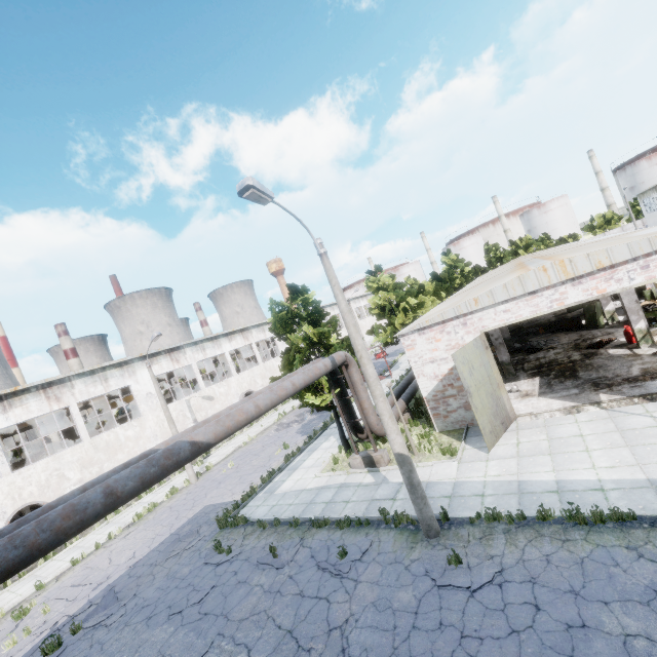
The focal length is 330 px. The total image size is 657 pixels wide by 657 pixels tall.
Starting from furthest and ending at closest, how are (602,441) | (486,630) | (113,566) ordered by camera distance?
(113,566), (602,441), (486,630)

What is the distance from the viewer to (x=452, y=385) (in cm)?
1491

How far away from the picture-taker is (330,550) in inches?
404

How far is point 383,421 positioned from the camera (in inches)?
363

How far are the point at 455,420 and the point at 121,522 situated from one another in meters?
20.9

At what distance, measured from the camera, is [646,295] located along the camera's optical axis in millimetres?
17781

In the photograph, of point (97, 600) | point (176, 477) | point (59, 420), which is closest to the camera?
point (97, 600)

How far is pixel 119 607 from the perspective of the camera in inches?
460

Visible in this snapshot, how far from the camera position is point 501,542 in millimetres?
8180

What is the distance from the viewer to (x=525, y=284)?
1259cm

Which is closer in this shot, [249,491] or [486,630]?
[486,630]

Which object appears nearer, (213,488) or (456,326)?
(456,326)

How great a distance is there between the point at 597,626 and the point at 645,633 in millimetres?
630

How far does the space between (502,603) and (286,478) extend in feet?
39.5

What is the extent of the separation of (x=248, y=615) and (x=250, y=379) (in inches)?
1075

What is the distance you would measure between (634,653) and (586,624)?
0.69m

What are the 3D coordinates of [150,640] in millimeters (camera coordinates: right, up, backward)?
(-5176, -9055, -9547)

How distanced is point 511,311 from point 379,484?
8.71 m

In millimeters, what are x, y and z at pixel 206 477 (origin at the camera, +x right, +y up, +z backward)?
(-8320, -10216, -22469)

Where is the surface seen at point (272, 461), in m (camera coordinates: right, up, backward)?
(-3.49, -8.28, -20.47)

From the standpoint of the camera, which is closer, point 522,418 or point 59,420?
point 522,418

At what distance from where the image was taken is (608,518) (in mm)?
7688

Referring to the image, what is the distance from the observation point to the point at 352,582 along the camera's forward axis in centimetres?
876
